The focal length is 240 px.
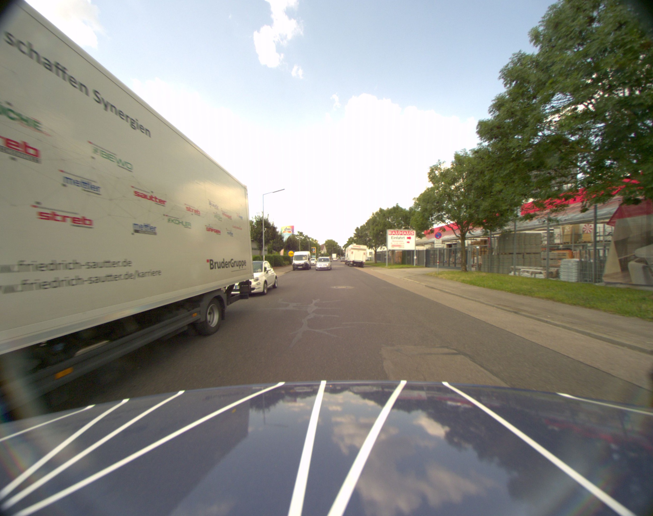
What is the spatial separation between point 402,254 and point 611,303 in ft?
118

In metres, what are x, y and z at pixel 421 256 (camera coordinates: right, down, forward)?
(13.91, -0.24, 35.08)

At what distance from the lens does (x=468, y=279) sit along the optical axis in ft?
48.5

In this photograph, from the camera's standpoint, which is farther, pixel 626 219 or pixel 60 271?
pixel 626 219

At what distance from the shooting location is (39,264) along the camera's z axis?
6.24ft

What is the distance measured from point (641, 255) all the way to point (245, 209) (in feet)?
52.3

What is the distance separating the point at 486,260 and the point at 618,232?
31.7 ft

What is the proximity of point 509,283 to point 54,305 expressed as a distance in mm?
16168

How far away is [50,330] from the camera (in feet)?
6.37

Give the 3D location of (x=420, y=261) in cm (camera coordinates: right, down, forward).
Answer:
(1373, 52, 3478)

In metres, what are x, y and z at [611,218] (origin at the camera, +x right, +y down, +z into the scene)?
(13.24, -1.83, 11.18)

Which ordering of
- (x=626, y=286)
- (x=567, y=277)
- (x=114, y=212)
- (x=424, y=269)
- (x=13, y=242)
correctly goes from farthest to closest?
1. (x=424, y=269)
2. (x=567, y=277)
3. (x=626, y=286)
4. (x=114, y=212)
5. (x=13, y=242)

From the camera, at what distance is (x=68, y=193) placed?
2.17 meters

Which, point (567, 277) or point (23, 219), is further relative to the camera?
point (567, 277)

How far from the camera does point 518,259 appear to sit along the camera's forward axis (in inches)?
706

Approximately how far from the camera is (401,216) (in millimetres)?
35098

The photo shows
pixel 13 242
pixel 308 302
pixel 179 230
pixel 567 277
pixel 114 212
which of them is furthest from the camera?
pixel 567 277

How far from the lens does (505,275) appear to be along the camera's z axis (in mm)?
16491

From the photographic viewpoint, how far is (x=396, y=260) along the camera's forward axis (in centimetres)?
4719

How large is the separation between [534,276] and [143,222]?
2039cm

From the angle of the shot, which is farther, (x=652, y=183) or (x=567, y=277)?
(x=567, y=277)

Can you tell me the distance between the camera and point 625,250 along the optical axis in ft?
34.9

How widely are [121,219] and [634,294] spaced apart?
619 inches
